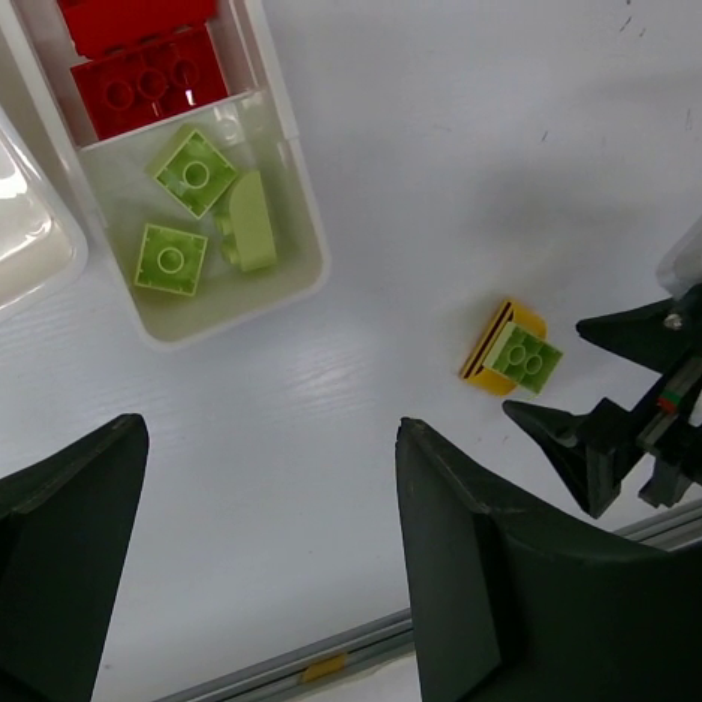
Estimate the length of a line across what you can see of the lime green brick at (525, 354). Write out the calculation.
Real size: about 3.1 cm
Edges: (511, 379), (536, 336)
Size in the image = sqrt((536 - 511)^2 + (379 - 336)^2) = 50 px
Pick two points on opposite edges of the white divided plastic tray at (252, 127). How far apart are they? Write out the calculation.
Real size: about 9.8 cm
Edges: (71, 180), (286, 93)
Size in the image = sqrt((286 - 71)^2 + (180 - 93)^2) = 232 px
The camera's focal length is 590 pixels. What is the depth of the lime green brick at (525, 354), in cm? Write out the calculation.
Distance from the camera = focal length * real size / size in the image = 590 * 3.1 / 50 = 36.6 cm
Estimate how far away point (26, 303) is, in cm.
21.9
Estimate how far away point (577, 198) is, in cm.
38.8
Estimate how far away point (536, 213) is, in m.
0.382
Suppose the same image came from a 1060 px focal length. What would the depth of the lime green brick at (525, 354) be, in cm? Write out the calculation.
Distance from the camera = focal length * real size / size in the image = 1060 * 3.1 / 50 = 65.7 cm
